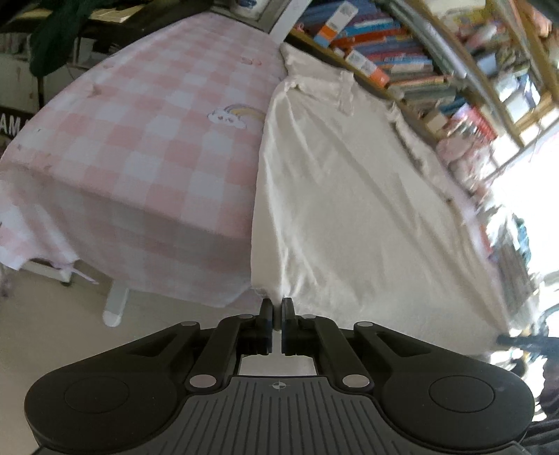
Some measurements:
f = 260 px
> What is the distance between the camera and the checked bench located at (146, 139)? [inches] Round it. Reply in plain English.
I'd say 7 inches.
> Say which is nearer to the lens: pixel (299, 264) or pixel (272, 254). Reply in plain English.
Looks like pixel (272, 254).
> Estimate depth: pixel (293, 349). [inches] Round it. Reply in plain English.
4 inches from the camera.
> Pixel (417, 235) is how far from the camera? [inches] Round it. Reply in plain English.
Estimated at 13 inches.
